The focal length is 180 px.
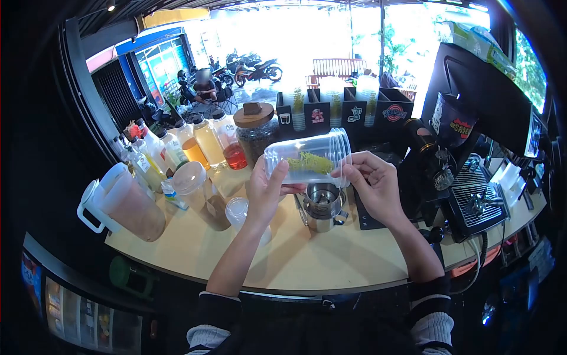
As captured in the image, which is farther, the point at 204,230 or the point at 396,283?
the point at 204,230

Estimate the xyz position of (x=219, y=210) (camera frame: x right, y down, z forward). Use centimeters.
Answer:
(-18.6, 7.5, 47.3)

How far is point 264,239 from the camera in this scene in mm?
469

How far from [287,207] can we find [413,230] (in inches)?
14.42

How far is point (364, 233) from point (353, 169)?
29.0 centimetres

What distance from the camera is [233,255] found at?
275 millimetres

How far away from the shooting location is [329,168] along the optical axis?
244 mm

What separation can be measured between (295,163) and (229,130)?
467 millimetres

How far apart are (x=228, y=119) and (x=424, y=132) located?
1.936ft

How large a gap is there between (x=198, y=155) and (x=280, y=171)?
58.0 centimetres

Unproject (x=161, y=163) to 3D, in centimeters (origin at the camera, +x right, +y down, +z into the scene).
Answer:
(-54.7, -8.4, 64.9)

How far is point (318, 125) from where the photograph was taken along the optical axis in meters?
0.486

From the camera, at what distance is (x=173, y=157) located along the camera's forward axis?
2.124 feet

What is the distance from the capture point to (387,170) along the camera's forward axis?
206 millimetres

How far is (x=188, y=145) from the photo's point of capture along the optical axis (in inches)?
23.62

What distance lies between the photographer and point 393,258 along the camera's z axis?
1.270 ft

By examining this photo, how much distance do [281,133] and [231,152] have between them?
22.4cm

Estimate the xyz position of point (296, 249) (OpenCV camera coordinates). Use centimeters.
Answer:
(2.5, 16.9, 44.3)

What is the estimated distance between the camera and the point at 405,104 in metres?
0.416
